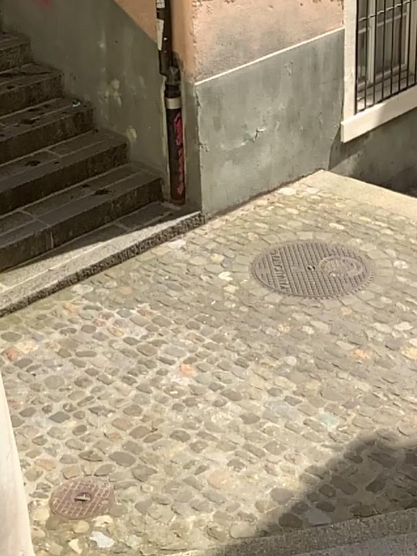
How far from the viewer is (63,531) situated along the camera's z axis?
14.4ft

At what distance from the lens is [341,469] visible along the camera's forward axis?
15.9 ft

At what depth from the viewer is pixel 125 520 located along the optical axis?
14.7 feet

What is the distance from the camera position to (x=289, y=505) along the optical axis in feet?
14.8

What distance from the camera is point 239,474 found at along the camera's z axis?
16.1 ft
